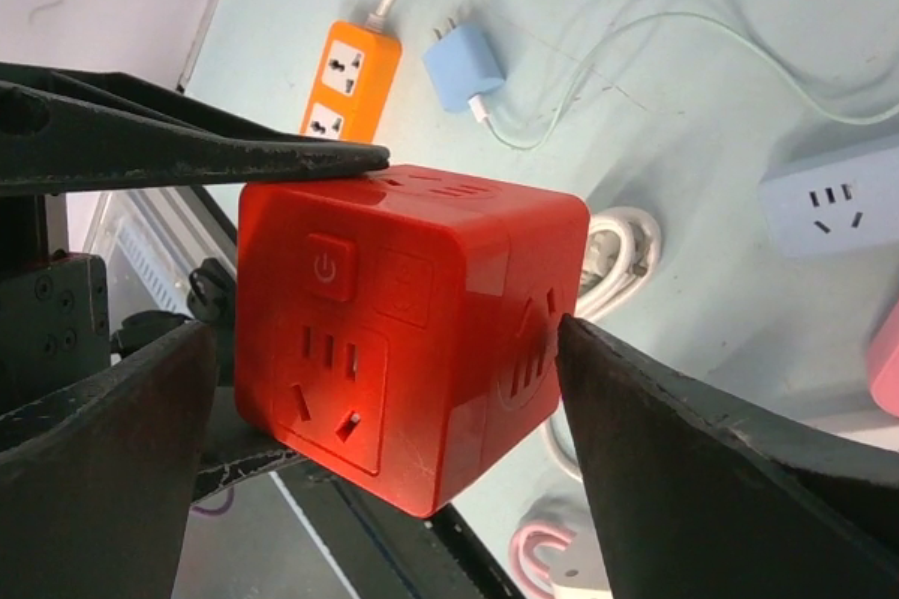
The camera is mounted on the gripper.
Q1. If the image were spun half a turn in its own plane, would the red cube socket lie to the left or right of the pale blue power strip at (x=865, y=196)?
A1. Right

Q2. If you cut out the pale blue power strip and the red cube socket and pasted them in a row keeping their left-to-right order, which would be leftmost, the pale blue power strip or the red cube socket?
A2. The red cube socket

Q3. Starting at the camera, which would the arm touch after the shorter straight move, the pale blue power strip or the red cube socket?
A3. The red cube socket

